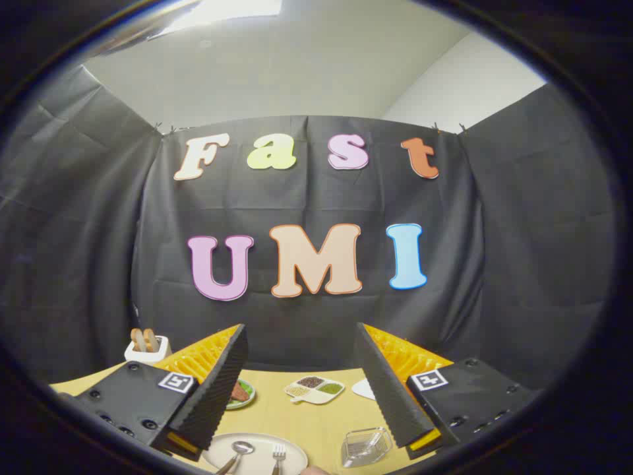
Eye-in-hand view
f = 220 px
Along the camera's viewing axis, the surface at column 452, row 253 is 768 millimeters out.
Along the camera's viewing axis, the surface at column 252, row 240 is 809 millimeters out.
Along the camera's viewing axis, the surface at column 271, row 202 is 852 millimeters out.
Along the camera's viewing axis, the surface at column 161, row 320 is 715 millimeters out.
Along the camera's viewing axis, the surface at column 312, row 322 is 751 millimeters out.
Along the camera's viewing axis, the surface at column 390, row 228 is 824 millimeters out.
